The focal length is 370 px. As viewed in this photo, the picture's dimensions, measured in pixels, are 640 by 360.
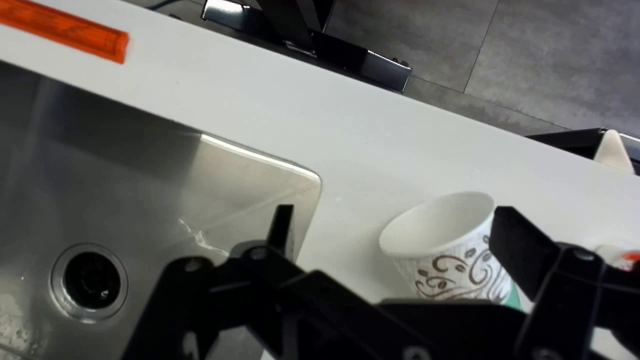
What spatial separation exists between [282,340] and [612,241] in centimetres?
32.5

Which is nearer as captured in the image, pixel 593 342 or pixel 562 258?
pixel 562 258

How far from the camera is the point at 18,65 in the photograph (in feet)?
1.107

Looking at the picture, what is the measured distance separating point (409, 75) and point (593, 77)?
1.919 feet

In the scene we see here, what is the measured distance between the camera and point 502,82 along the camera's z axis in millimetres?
1180

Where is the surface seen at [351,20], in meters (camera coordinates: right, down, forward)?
(0.094, -0.527, 1.199)

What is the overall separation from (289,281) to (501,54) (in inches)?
51.00

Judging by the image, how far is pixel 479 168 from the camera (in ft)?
1.021

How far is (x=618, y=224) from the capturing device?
30.4 cm

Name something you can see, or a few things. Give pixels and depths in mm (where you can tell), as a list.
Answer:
- side-lying cup (450, 262): 227 mm
- sink (144, 194)

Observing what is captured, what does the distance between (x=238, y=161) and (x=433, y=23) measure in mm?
1070

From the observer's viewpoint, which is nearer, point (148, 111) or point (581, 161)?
point (581, 161)

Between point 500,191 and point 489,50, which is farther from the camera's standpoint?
point 489,50

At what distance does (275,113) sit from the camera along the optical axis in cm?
32.2

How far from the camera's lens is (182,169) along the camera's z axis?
1.142 feet

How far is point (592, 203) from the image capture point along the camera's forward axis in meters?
0.304

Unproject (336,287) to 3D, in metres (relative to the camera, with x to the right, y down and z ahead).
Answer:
(0.004, 0.027, 0.093)

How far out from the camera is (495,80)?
1182mm
